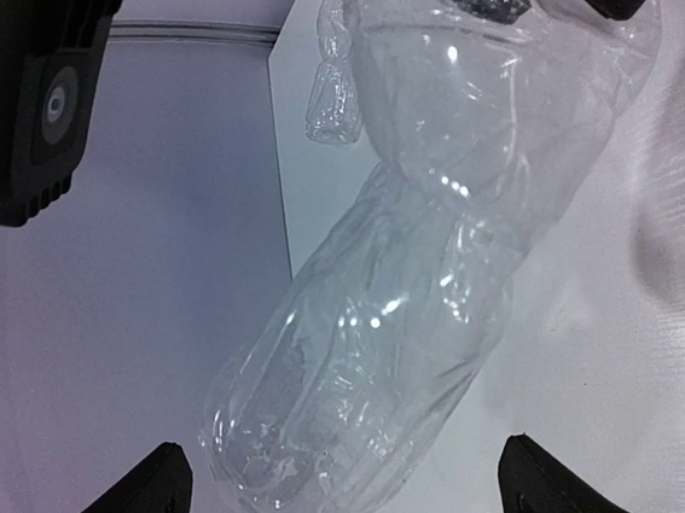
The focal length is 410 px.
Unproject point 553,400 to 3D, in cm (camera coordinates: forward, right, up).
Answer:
(23.9, 14.0, -9.6)

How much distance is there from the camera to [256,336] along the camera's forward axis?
660 mm

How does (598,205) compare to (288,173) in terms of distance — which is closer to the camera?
(598,205)

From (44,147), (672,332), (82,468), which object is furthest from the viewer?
(82,468)

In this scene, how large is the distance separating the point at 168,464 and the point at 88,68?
0.087 meters

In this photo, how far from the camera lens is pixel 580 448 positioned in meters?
0.217

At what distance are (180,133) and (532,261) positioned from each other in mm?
618

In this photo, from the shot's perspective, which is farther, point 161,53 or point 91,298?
point 161,53

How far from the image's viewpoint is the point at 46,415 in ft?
1.616

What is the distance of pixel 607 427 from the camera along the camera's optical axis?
0.200 metres

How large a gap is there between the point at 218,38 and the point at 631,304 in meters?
0.800

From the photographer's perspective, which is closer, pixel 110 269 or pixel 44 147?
pixel 44 147

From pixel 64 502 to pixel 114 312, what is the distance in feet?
1.106

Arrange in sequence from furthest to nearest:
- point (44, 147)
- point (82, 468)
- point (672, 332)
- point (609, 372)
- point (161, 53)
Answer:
point (161, 53) → point (82, 468) → point (609, 372) → point (672, 332) → point (44, 147)

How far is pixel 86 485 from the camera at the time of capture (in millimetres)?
497

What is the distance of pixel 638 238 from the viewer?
0.181 metres

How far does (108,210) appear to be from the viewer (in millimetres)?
590

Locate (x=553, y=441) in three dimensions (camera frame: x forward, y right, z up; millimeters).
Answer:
(237, 144, -126)

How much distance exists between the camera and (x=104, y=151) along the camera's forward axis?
59.9cm

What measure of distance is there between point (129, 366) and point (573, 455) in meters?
0.589

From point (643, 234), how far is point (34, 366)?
731mm

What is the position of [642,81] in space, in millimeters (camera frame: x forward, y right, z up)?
(162, 157, 89)

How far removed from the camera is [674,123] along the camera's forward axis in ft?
0.497
